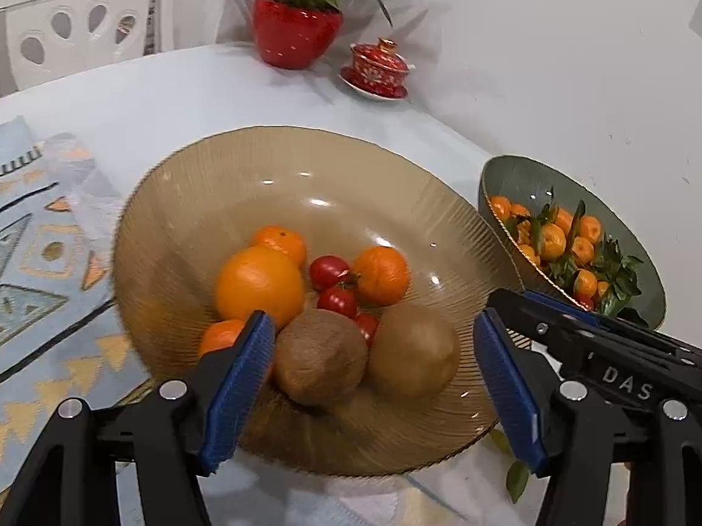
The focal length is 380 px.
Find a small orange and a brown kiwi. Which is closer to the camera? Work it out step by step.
Small orange: at (273, 237), depth ≈ 26.3 cm
Brown kiwi: at (417, 347), depth ≈ 20.8 cm
Comparison: 20.8 < 26.3
Answer: brown kiwi
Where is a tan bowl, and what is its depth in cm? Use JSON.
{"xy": [345, 192], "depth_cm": 32.9}
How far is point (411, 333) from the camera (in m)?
0.212
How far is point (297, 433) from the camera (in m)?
0.179
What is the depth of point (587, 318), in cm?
18.2
